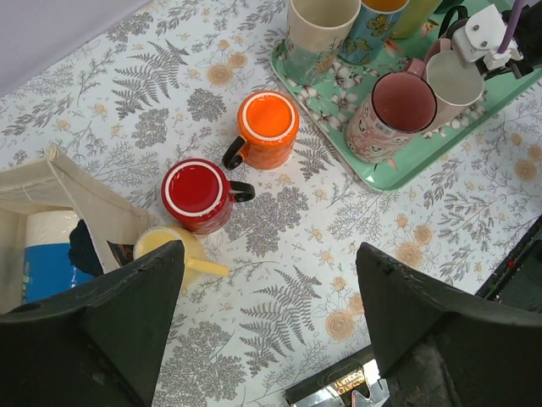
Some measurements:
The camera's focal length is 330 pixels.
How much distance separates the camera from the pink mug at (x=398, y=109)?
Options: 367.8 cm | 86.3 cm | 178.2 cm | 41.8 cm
41.8 cm

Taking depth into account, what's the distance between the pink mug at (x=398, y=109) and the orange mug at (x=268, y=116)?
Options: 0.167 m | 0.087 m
0.167 m

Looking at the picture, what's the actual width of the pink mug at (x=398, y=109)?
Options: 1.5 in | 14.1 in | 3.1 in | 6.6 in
3.1 in

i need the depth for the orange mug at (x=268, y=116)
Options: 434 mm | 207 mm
434 mm

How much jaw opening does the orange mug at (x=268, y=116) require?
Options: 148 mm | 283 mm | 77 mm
77 mm

